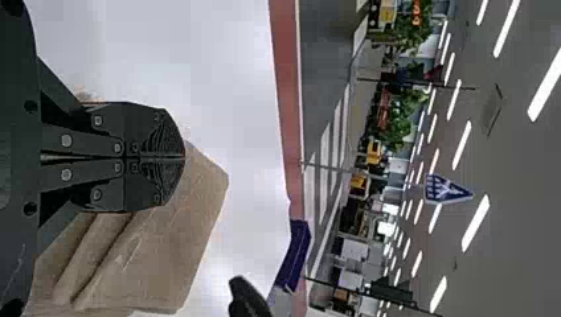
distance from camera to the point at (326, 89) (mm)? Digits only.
4374
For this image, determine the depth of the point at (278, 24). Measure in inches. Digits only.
102.5
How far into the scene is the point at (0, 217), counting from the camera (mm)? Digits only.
88
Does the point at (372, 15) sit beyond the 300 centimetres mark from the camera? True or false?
True.
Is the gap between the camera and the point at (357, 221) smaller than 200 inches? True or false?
False.
